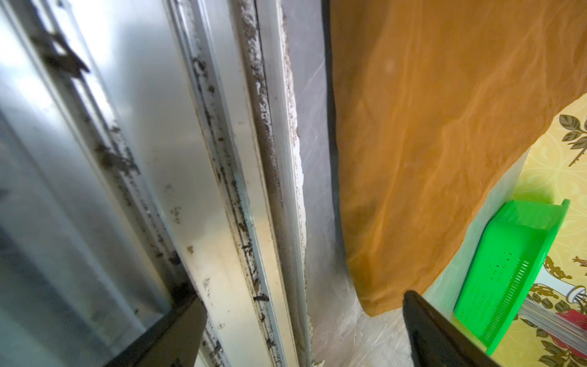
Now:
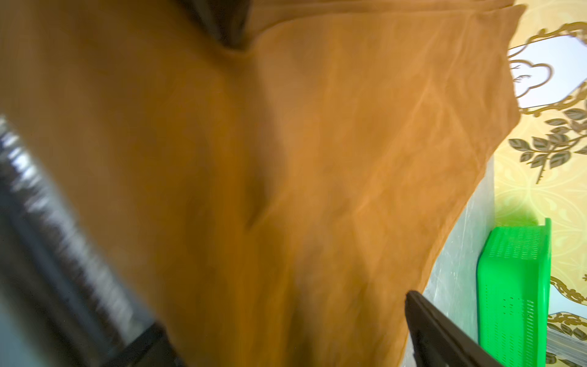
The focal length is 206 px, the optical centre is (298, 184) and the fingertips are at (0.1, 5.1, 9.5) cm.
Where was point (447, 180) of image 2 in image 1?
[519, 124]
